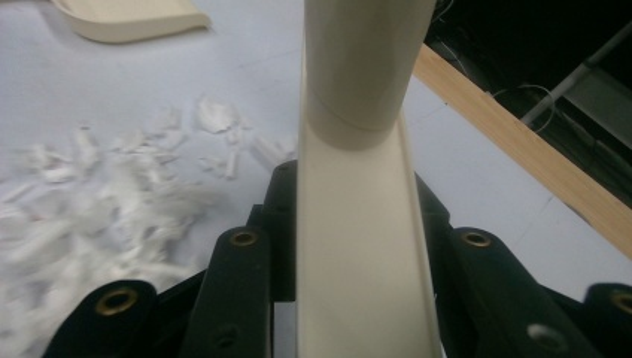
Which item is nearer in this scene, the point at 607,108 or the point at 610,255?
the point at 610,255

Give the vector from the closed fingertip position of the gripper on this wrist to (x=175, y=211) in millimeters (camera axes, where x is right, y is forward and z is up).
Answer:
(-89, 72, -12)

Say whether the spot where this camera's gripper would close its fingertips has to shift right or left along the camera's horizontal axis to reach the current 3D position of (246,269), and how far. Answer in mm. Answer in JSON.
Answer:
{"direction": "left", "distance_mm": 22}

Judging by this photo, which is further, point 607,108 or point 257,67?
point 607,108

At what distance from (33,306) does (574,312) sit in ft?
0.639

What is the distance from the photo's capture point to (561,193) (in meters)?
0.303

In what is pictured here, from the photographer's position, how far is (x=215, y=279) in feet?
0.200

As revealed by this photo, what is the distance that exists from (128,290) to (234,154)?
0.160 m

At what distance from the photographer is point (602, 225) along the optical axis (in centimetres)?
29.2

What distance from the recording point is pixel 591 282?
230 millimetres

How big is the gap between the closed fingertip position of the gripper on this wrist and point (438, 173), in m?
0.167

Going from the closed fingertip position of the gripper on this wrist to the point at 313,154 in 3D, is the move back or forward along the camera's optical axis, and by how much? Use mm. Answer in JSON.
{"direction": "back", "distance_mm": 23}

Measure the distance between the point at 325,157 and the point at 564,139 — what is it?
1.665 metres

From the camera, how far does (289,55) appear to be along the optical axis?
0.960 feet

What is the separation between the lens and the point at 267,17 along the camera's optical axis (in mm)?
320

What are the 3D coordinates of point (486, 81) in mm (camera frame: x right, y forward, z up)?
(837, 1576, 476)

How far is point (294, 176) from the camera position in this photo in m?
0.099

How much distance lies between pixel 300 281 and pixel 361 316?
0.015 m

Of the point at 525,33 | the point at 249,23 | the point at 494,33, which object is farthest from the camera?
the point at 494,33

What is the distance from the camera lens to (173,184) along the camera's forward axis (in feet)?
0.635

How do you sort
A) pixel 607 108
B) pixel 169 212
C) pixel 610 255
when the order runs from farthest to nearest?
pixel 607 108 > pixel 610 255 > pixel 169 212

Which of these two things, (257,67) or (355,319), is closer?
(355,319)

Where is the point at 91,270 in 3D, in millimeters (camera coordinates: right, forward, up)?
(-109, 156, -45)

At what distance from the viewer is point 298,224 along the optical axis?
0.257ft

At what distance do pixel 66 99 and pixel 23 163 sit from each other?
0.174 ft

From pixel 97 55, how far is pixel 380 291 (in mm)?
268

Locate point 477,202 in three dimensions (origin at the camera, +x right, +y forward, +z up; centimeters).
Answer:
(12.4, 24.7, -1.8)
